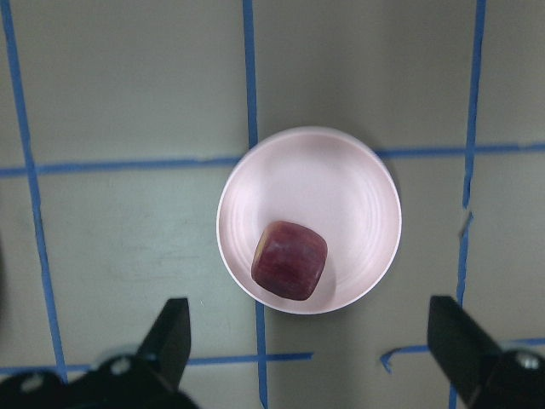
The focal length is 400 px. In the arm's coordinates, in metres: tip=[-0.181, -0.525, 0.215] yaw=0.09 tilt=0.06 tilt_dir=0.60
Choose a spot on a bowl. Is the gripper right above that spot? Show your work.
Bowl: at (311, 176)
Going straight down, the gripper lands at: (281, 192)
Offset right in the picture: about 0.033 m
Offset up in the picture: about 0.018 m
Picture right, in the arm's axes = (cos(yaw), sin(yaw)) = (cos(0.09), sin(0.09)) = (0.996, 0.090)
Picture up, in the arm's axes = (-sin(yaw), cos(yaw)) = (-0.090, 0.996)
Move = offset right * picture right + offset up * picture up = 0.033 * (0.996, 0.090) + 0.018 * (-0.090, 0.996) = (0.031, 0.021) m
New position = tip + move = (-0.181, -0.525) + (0.031, 0.021) = (-0.150, -0.504) m
Length of the move = sqrt(0.031^2 + 0.021^2) = 0.037 m
Lined up (within 0.02 m)? 0.037 >= 0.02, so no
